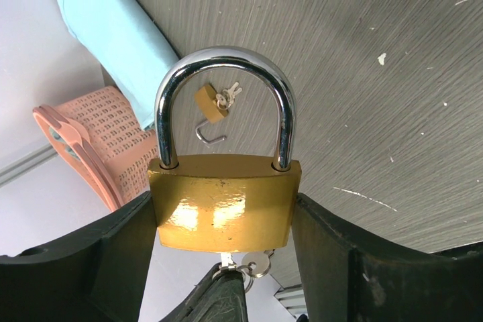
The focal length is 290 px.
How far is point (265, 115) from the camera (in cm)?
39.9
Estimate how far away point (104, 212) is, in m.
0.776
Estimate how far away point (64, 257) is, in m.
0.066
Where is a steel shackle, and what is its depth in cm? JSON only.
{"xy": [221, 56], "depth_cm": 9.9}
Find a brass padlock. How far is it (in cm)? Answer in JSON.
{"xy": [223, 194], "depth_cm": 12.7}
